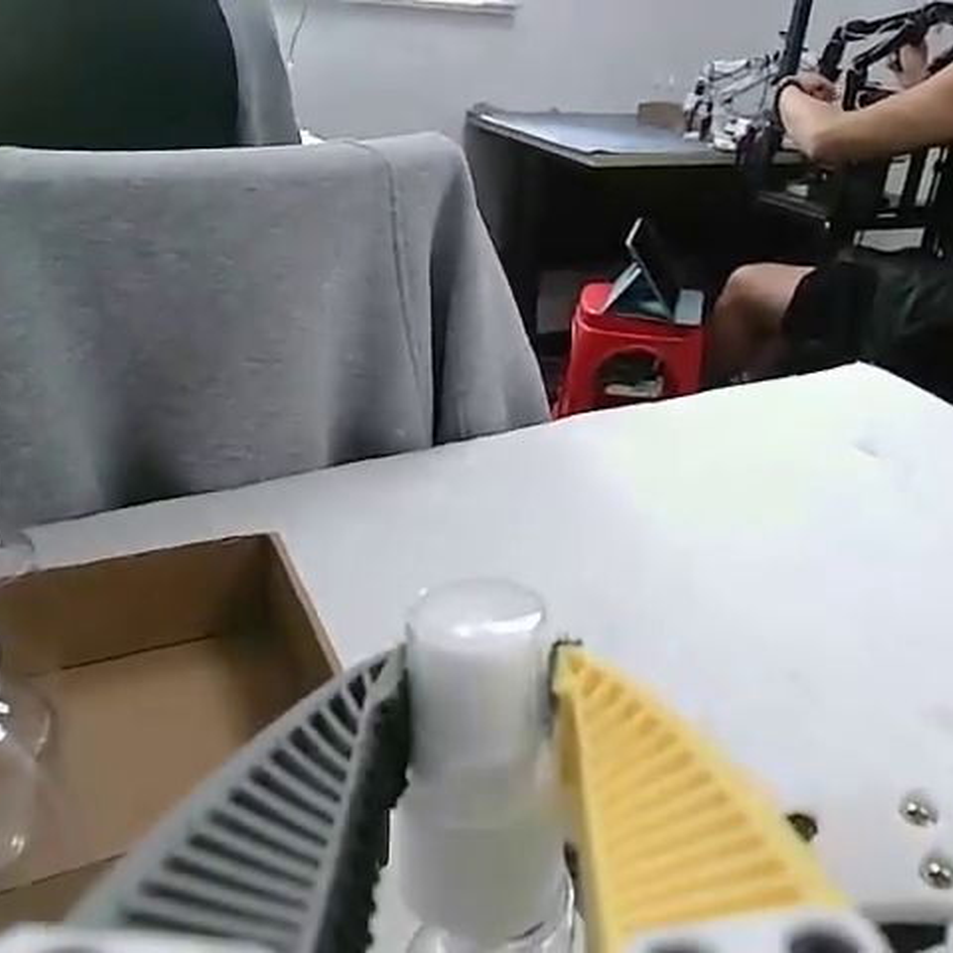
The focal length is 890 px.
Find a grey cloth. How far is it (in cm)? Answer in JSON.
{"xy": [183, 322], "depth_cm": 51.3}
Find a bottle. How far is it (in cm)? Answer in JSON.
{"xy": [483, 878], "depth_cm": 12.6}
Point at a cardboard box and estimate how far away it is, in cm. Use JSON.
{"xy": [165, 654], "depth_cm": 45.0}
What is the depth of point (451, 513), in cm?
58.6
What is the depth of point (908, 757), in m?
0.418
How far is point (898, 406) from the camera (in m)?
0.726
